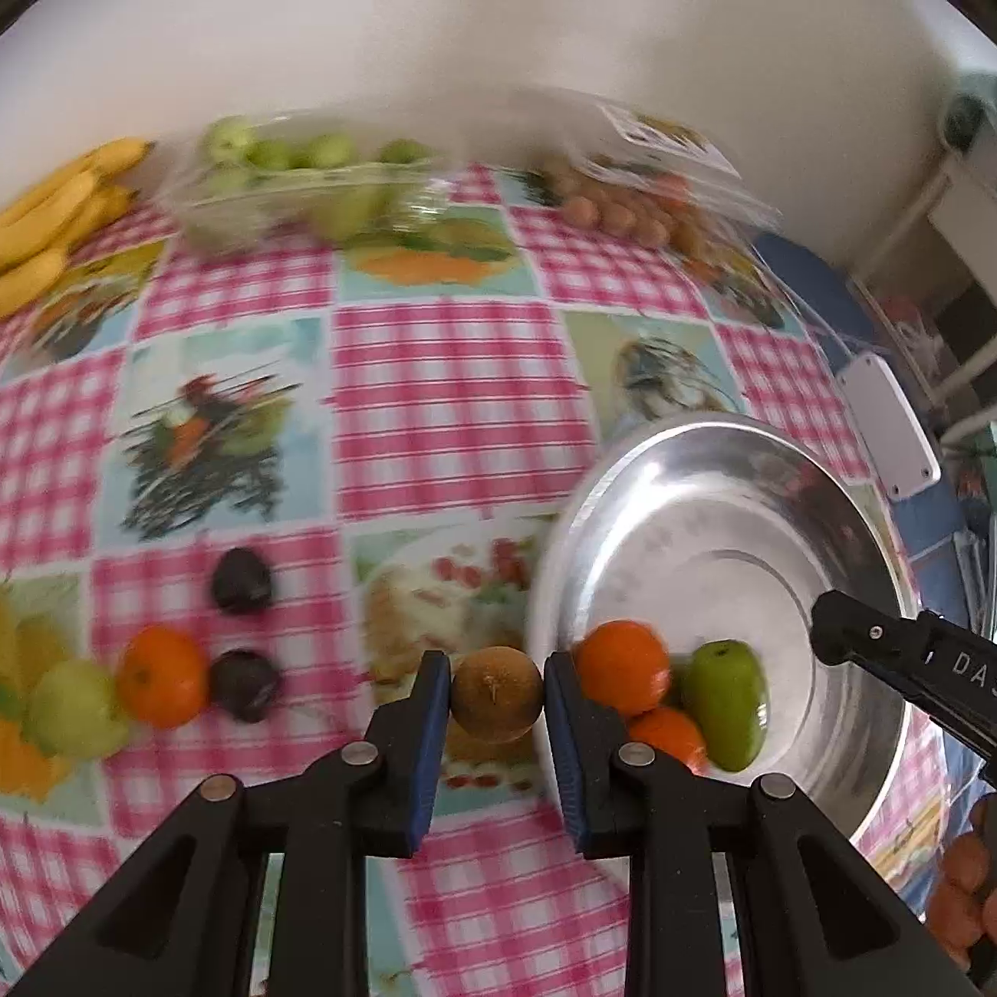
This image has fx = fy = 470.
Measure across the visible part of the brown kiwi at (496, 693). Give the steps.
Real span ≈ 2.5 cm
Endpoints: (494, 742), (500, 645)
Span in the image = sqrt((500 - 494)^2 + (742 - 645)^2) = 97 px
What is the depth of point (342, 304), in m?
0.217
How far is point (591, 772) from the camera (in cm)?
7.5
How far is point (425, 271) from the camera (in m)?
0.236
